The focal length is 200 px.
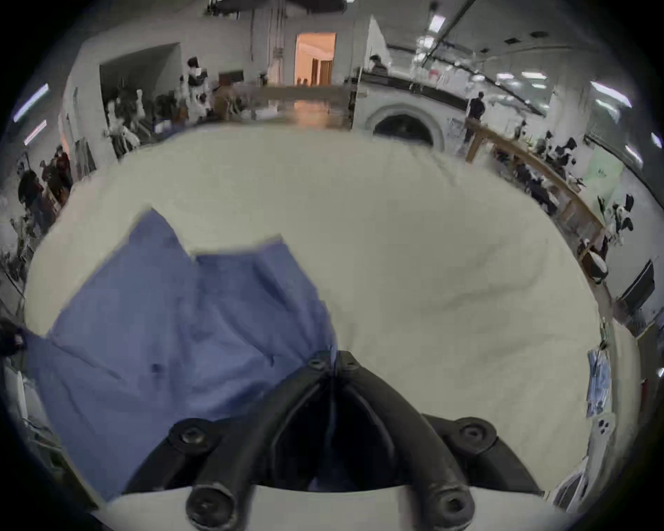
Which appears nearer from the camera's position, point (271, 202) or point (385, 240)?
point (385, 240)

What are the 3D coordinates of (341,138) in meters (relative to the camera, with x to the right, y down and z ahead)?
(0.031, -0.402, 0.547)

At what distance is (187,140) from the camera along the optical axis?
0.555 metres

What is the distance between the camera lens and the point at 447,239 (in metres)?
0.261

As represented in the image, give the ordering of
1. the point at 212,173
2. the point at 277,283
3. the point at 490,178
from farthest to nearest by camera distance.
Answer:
the point at 490,178 > the point at 212,173 > the point at 277,283

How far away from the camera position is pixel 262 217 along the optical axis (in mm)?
255

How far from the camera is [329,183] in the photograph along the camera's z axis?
0.326 metres

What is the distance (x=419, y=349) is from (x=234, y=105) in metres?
4.731

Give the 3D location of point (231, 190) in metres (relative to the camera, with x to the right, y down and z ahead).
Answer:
(-0.171, -0.128, 0.296)

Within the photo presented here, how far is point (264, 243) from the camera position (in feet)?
0.736

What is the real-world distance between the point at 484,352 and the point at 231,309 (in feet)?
0.805

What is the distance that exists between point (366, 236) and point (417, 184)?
219 mm

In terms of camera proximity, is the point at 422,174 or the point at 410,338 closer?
the point at 410,338

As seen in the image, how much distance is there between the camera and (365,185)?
1.092 ft

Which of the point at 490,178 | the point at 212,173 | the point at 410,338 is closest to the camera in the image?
the point at 410,338

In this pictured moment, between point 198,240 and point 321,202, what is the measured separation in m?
0.180

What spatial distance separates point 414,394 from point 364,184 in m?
0.321

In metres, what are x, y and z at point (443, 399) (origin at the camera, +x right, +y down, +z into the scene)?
(0.097, 0.117, 0.130)

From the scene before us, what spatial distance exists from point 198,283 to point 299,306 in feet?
0.303

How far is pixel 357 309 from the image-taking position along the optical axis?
0.602 ft

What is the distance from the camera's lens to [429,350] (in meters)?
0.160

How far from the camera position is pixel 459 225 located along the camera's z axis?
290 millimetres

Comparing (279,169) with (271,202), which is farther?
(279,169)
